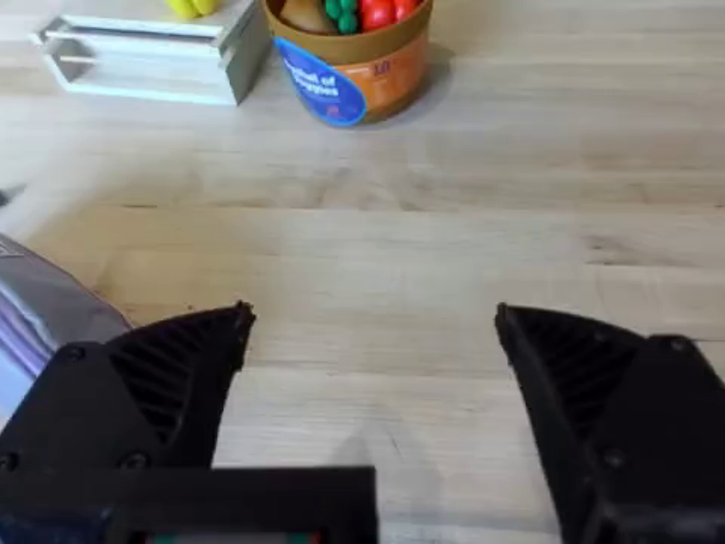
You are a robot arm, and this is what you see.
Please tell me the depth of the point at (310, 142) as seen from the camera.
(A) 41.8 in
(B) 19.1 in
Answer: B
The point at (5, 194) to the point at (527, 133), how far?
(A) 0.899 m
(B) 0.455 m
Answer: B
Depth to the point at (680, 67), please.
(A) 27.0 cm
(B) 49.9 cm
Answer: B
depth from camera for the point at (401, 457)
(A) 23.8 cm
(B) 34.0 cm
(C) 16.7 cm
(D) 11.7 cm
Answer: B
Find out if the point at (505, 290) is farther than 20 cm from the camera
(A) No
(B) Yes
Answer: B
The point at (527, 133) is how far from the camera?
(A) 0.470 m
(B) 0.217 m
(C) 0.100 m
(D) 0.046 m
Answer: A
